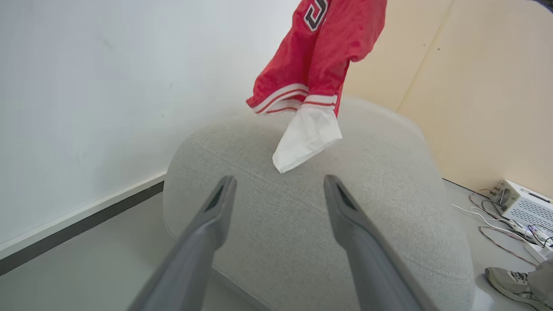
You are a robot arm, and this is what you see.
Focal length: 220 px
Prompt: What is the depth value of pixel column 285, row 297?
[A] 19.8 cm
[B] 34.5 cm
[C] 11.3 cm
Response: B

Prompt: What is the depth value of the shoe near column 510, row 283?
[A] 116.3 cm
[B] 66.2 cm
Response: B

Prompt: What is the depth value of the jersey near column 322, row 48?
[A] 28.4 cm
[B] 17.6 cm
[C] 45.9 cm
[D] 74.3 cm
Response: A

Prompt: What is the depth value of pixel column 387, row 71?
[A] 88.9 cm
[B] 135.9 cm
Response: B

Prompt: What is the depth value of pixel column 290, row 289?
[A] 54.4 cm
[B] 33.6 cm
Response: B

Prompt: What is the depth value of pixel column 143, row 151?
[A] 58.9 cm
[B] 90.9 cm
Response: A

